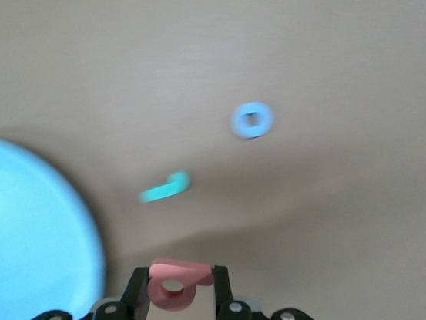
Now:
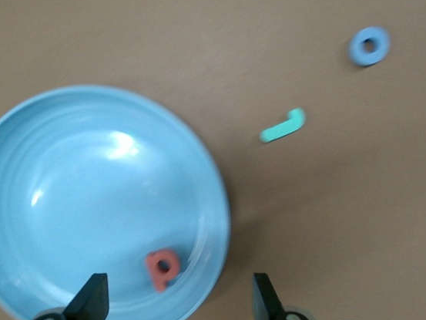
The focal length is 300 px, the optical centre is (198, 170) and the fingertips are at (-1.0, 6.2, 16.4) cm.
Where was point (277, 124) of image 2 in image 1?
[159, 186]
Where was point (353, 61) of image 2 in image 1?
[236, 133]
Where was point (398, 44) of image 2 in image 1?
[282, 120]
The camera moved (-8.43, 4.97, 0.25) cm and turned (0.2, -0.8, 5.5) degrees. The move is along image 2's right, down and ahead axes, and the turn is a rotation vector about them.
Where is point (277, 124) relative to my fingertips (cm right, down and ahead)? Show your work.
Match in image 1: (159, 186)
Lens distortion: small
With the camera's turn undone = (159, 186) rotated by (-0.2, 0.8, -5.5) degrees = (165, 190)
Disparity in x = 165 - 277 = -112 px
Pixels from centre = 165 - 198 = -33 px
Depth = (focal length * move right - pixels from centre * move ahead) / disparity = (300 * (-8.43) - (-33) * 0.25) / (-112) = (-2529 - (-8.25)) / (-112) = -2520.75 / (-112) = 22.5 cm
Right of the camera = (x - centre x) * depth / focal length = (277 - 198) * 22.5 / 300 = 5.9 cm
Down from the camera = (y - centre y) * depth / focal length = (124 - 170) * 22.5 / 300 = -3.5 cm
Offset = (right, down, depth) - fingertips = (5.9, -3.5, 22.5) - (-1.0, 6.2, 16.4) = (6.9, -9.7, 6.1) cm
Between the fingers? no
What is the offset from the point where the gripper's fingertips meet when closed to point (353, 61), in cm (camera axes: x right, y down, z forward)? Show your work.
Match in image 1: (236, 133)
Lens distortion: small
With the camera's turn undone = (236, 133) rotated by (-0.2, 0.8, -5.5) degrees = (237, 130)
Disparity in x = 237 - 353 = -116 px
Pixels from centre = 237 - 198 = 39 px
Depth = (focal length * move right - pixels from centre * move ahead) / disparity = (300 * (-8.43) - 39 * 0.25) / (-116) = (-2529 - 9.75) / (-116) = -2538.75 / (-116) = 21.9 cm
Right of the camera ≈ 11.4 cm
Down from the camera ≈ -8.1 cm
Offset = (right, down, depth) - fingertips = (11.4, -8.1, 21.9) - (-1.0, 6.2, 16.4) = (12.4, -14.3, 5.5) cm
Between the fingers? no
